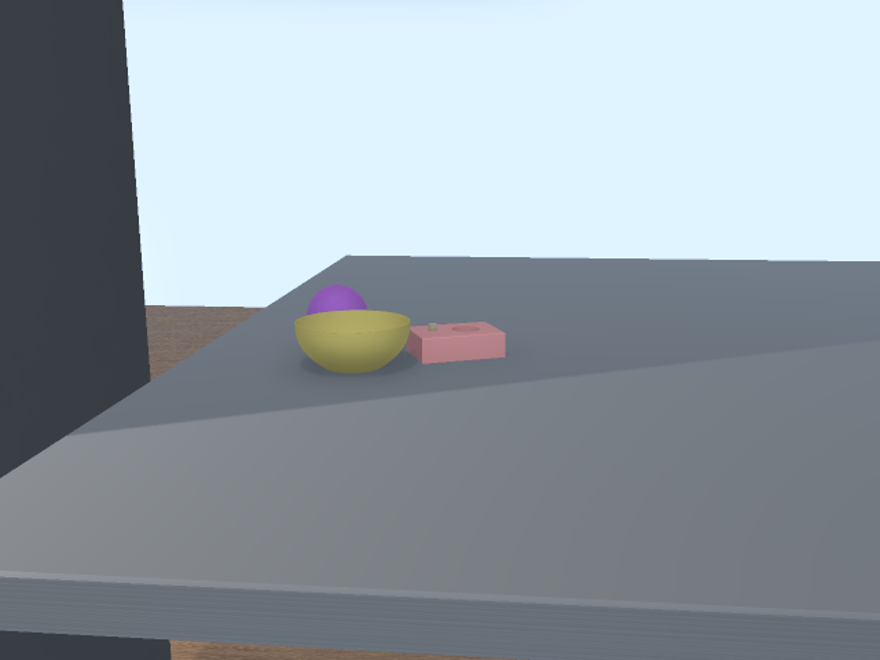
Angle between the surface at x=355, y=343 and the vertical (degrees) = 9°
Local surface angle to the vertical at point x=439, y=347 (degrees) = 0°
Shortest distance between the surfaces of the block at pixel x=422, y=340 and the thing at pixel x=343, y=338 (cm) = 1.1 centimetres
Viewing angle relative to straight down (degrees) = 78°
